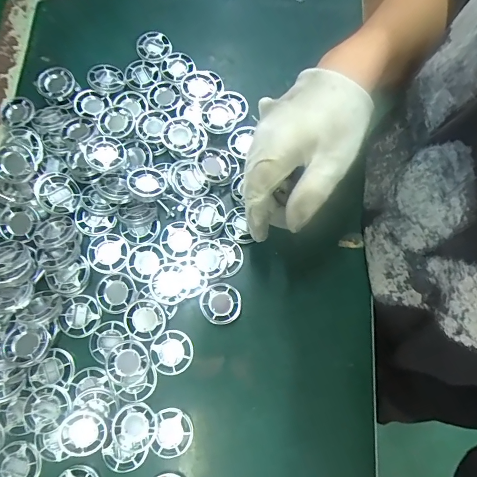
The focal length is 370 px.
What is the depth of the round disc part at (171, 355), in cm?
34.0
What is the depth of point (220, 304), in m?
0.350
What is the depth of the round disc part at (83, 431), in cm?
31.4
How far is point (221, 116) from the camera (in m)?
0.386
